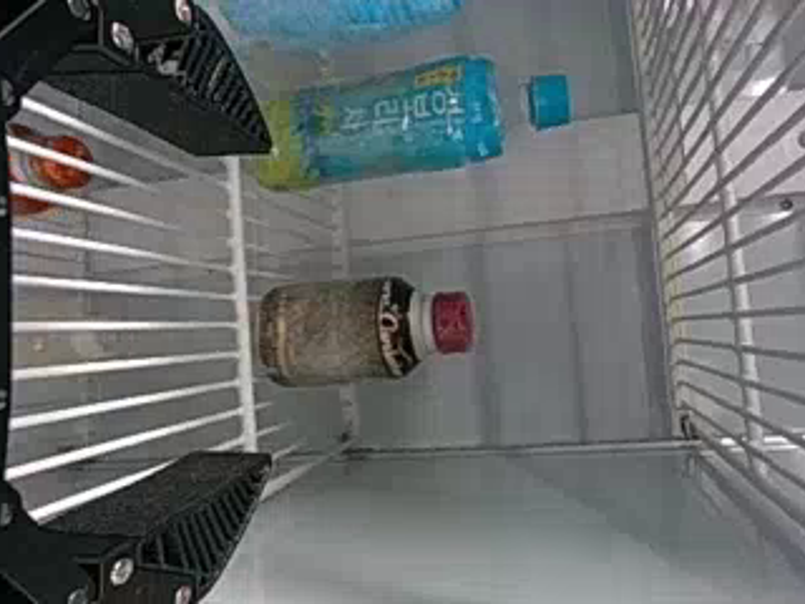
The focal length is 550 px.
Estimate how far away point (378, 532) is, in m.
0.277
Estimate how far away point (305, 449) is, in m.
0.446
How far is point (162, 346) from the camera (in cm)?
51.4
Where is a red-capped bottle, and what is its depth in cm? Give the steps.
Pixel: (338, 330)
Endpoints: (259, 338), (474, 322)
Size in the image = sqrt((474 - 259)^2 + (338 - 322)^2) = 216 px
True size: about 13.2 cm
Depth = focal length * true size / size in the image = 550 * 13.2 / 216 = 33.6 cm
